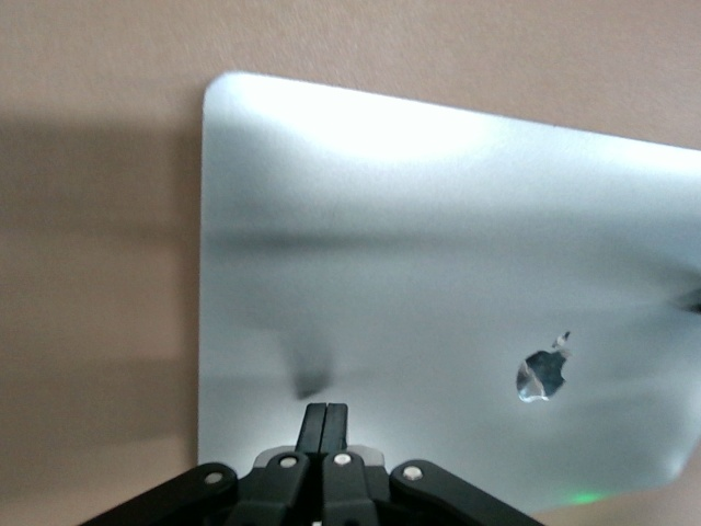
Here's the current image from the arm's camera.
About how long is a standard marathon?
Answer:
About 42.2 kilometres
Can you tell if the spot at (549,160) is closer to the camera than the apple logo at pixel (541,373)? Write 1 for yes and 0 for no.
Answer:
1
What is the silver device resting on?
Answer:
It is resting on a plain tan surface.
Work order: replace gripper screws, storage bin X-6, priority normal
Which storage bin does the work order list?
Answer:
The work order lists storage bin X-6.
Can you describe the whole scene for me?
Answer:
A silver laptop with a shiny logo on its lid lies on a plain tan surface. A black gripper with visible screws reaches in from the bottom edge, and soft shadows fall across the surface on the left. A small green glow shows near the lower right edge of the lid.
